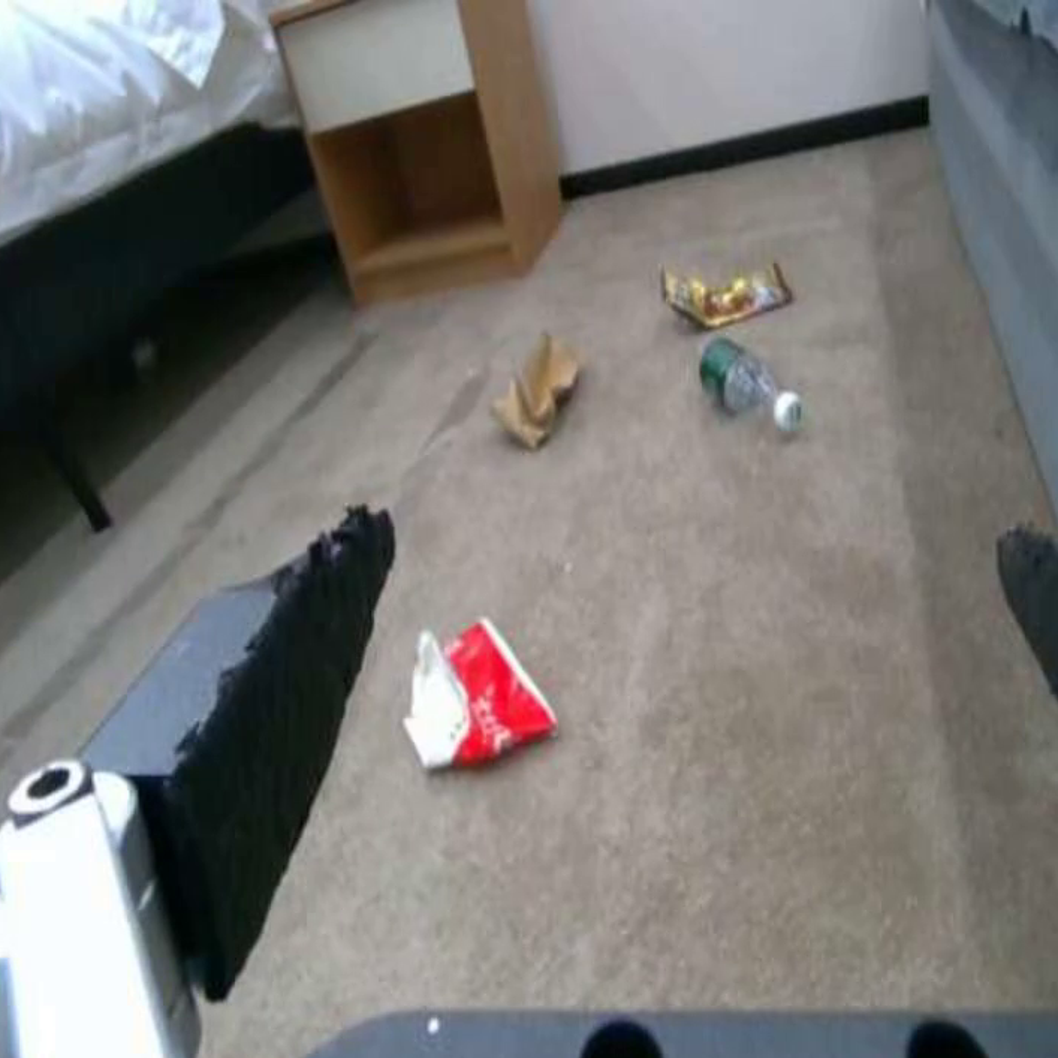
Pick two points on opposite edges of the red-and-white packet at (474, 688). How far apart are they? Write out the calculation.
Real size: about 11.2 cm
Edges: (407, 717), (523, 668)
Size in pixels = sqrt((523 - 407)^2 + (717 - 668)^2) = 126 px
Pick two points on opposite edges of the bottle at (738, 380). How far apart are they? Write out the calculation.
Real size: about 15.3 cm
Edges: (702, 348), (797, 431)
Size in pixels = sqrt((797 - 702)^2 + (431 - 348)^2) = 126 px
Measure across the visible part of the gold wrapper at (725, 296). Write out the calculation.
Real size: about 19.7 cm
Edges: (665, 300), (791, 292)
Size in pixels = sqrt((791 - 665)^2 + (300 - 292)^2) = 126 px
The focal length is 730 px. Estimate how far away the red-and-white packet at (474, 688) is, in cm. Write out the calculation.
Distance = focal length * real size / size in pixels = 730 * 11.2 / 126 = 64.9 cm
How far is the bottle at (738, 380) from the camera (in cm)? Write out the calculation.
Distance = focal length * real size / size in pixels = 730 * 15.3 / 126 = 88.6 cm
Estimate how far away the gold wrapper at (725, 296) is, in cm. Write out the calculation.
Distance = focal length * real size / size in pixels = 730 * 19.7 / 126 = 114.1 cm
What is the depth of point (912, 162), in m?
1.417
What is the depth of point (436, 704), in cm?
65.3
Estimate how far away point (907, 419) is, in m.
0.832
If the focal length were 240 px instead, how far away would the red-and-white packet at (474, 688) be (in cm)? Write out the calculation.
Distance = focal length * real size / size in pixels = 240 * 11.2 / 126 = 21.3 cm
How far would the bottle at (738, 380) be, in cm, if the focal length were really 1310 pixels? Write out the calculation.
Distance = focal length * real size / size in pixels = 1310 * 15.3 / 126 = 159.1 cm
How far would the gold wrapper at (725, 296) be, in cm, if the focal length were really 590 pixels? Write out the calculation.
Distance = focal length * real size / size in pixels = 590 * 19.7 / 126 = 92.2 cm
